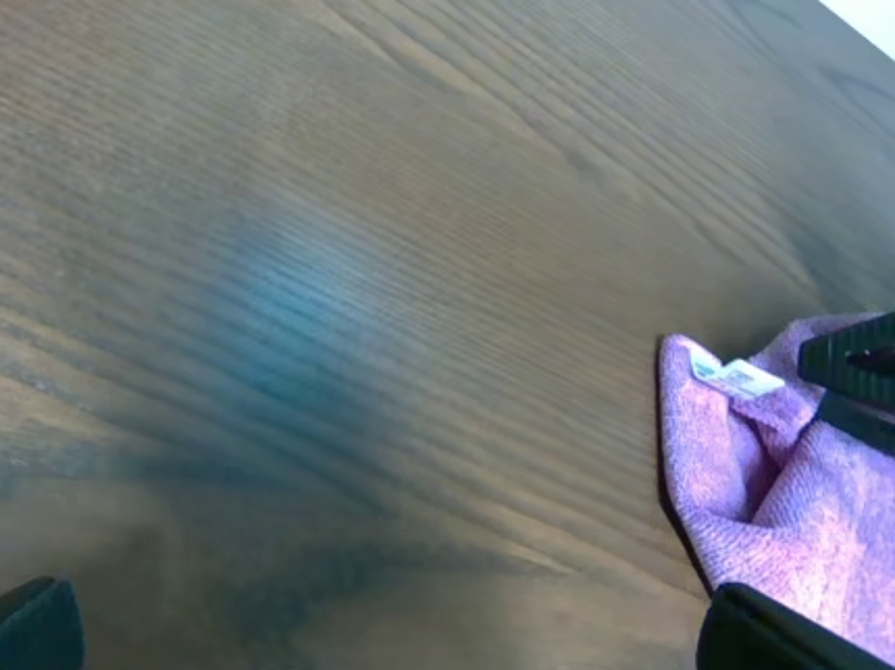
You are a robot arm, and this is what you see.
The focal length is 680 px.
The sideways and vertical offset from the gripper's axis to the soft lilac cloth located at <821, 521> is 6.6 inches right and 3.6 inches down.
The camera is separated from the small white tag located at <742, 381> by 10.8 inches.
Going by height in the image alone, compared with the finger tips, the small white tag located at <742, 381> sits higher.
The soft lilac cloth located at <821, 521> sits 9.3 inches from the gripper's fingertips.
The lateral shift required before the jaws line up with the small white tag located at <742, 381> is 5.7 inches right.
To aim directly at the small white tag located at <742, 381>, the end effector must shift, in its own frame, down.
